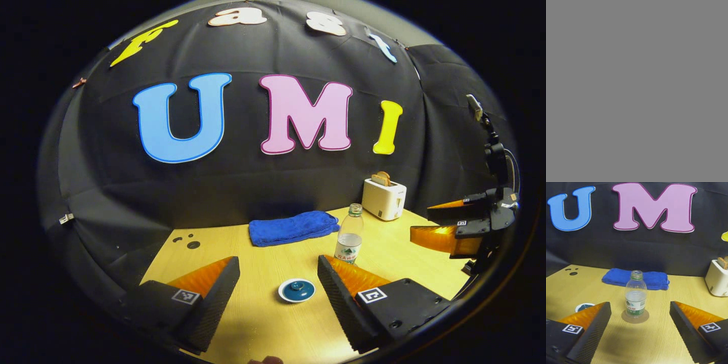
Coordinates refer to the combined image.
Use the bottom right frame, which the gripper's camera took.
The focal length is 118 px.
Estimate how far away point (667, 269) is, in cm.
67.6
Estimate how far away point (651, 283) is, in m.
0.59
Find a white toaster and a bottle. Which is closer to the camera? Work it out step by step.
White toaster: at (724, 279), depth ≈ 44.0 cm
Bottle: at (635, 297), depth ≈ 31.5 cm
Depths: 31.5 < 44.0
Closer to the camera: bottle
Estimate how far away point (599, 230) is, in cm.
62.4
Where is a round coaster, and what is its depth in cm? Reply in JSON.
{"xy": [635, 317], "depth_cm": 37.2}
